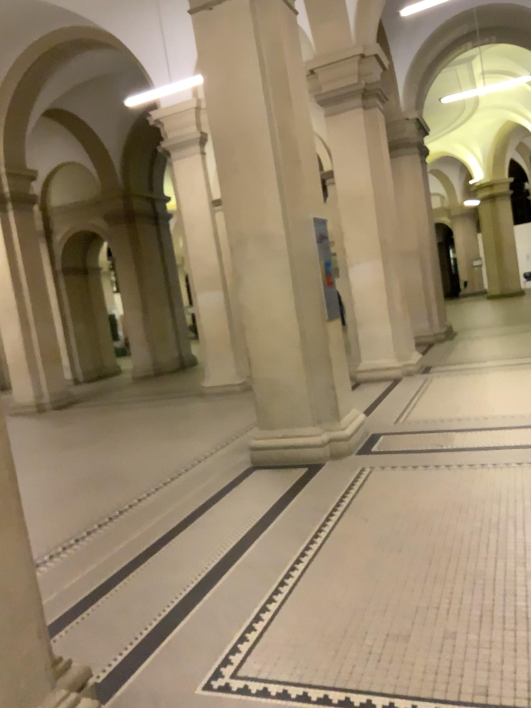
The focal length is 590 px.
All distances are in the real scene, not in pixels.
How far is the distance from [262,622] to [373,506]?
1.39m

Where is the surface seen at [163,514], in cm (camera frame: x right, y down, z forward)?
(-75, 125, 441)

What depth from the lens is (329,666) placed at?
2.27 meters

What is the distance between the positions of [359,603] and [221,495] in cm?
208

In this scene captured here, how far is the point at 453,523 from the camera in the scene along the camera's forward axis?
3.40m

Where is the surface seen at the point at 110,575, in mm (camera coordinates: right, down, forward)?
(-882, 1315, 3410)

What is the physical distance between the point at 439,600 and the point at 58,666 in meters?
1.59

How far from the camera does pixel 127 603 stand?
3.04 m

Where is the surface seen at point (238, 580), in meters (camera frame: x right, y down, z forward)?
(-0.14, 1.22, 3.09)

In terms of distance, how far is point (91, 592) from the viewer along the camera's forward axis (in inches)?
126

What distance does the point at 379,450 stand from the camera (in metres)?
4.98

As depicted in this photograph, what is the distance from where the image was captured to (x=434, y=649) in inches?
89.7

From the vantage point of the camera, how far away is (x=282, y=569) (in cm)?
314

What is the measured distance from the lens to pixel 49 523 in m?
4.52

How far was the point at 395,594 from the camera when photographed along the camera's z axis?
2727 mm
